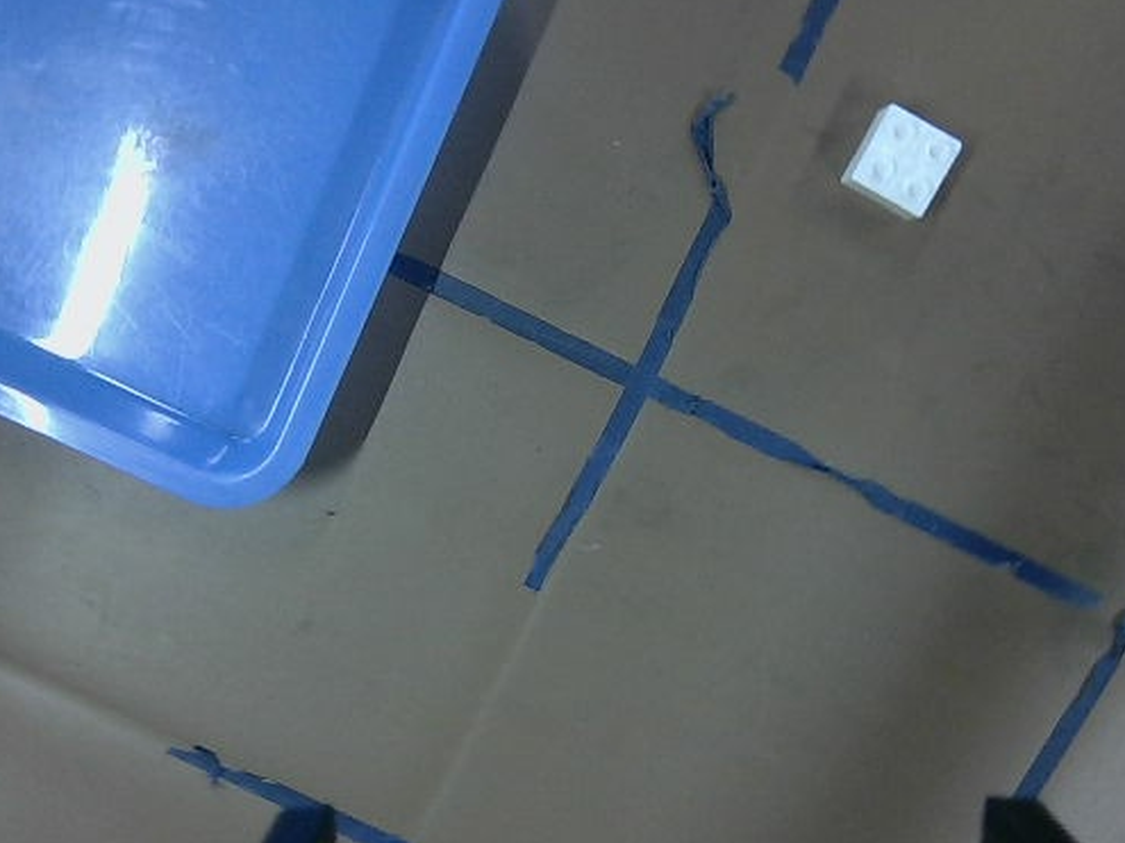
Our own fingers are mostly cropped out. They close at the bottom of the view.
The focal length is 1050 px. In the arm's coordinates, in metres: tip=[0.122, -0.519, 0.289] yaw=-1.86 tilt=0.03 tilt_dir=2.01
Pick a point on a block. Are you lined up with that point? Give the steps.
Block: pixel (901, 162)
Where the gripper would land: (619, 505)
Offset right in the picture ≈ 0.108 m
Offset up in the picture ≈ 0.138 m
Picture right, in the arm's axes = (cos(yaw), sin(yaw)) = (cos(-1.86), sin(-1.86)) = (-0.285, -0.958)
Picture up, in the arm's axes = (-sin(yaw), cos(yaw)) = (0.958, -0.285)
Move = offset right × picture right + offset up × picture up = 0.108 × (-0.285, -0.958) + 0.138 × (0.958, -0.285) = (0.101, -0.143) m
New position = tip + move = (0.122, -0.519) + (0.101, -0.143) = (0.223, -0.662) m
Distance to move = √(0.101² + (-0.143)²) = 0.175 m
Lined up (within 0.02 m)? 0.175 ≥ 0.02, so no
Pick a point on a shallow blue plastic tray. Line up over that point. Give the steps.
Shallow blue plastic tray: pixel (144, 126)
Where the gripper would land: (619, 505)
Offset right in the picture ≈ -0.193 m
Offset up in the picture ≈ 0.160 m
Picture right, in the arm's axes = (cos(yaw), sin(yaw)) = (cos(-1.86), sin(-1.86)) = (-0.285, -0.958)
Picture up, in the arm's axes = (-sin(yaw), cos(yaw)) = (0.958, -0.285)
Move = offset right × picture right + offset up × picture up = -0.193 × (-0.285, -0.958) + 0.160 × (0.958, -0.285) = (0.208, 0.139) m
New position = tip + move = (0.122, -0.519) + (0.208, 0.139) = (0.330, -0.380) m
Distance to move = √(0.208² + 0.139²) = 0.250 m
Already lined up (within 0.02 m)? 0.250 ≥ 0.02, so no
